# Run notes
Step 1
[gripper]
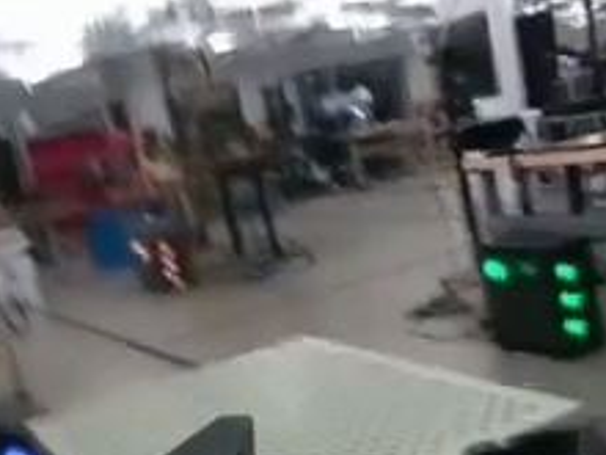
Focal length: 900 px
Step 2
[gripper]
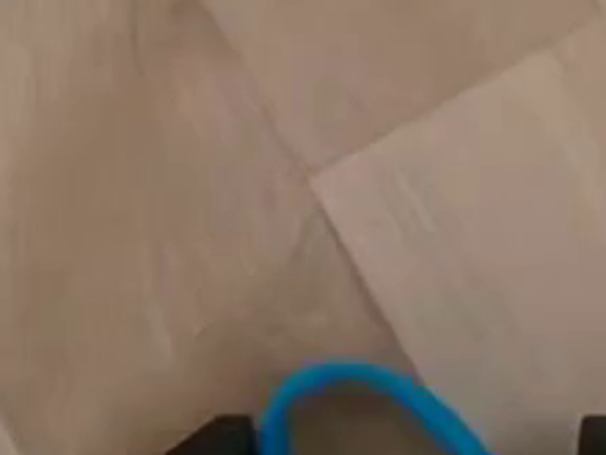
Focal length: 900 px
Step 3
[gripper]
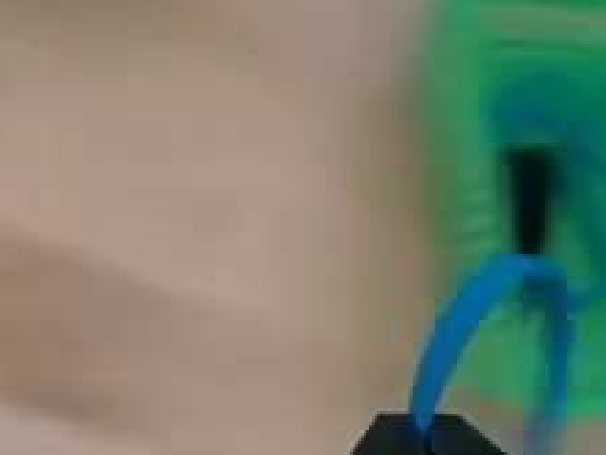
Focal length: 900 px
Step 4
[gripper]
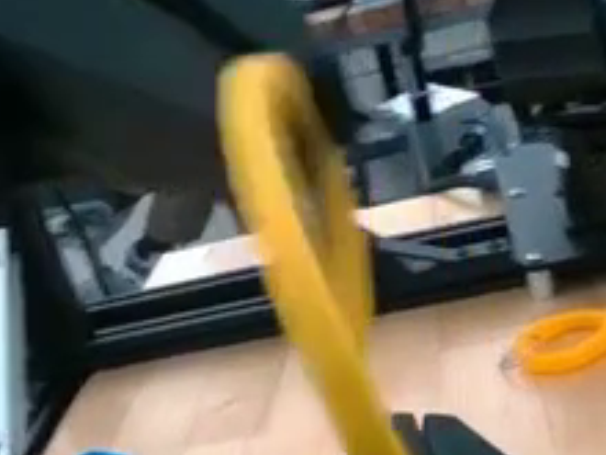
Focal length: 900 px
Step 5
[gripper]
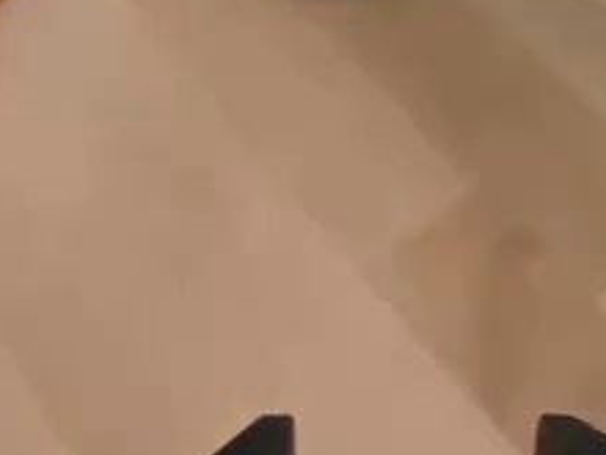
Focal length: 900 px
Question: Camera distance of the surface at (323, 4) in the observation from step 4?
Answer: About 1.73 m

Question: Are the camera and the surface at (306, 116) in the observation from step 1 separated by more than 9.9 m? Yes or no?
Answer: No

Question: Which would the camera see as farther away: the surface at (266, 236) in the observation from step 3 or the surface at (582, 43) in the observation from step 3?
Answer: The surface at (582, 43) in the observation from step 3

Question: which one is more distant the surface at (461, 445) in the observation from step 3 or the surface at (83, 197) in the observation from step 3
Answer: The surface at (83, 197) in the observation from step 3

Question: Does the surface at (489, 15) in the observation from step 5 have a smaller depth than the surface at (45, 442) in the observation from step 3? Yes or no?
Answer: No

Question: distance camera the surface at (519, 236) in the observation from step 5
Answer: About 0.26 m

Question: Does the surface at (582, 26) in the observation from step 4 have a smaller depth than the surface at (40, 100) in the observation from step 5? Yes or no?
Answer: No

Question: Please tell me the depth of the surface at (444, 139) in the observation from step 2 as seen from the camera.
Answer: About 0.11 m

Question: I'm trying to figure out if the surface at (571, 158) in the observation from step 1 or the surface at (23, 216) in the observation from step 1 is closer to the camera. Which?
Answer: The surface at (571, 158) in the observation from step 1

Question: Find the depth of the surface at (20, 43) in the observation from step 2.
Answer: About 0.11 m

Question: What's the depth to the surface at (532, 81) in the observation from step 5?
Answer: About 0.29 m

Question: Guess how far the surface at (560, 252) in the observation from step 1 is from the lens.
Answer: About 3.49 m

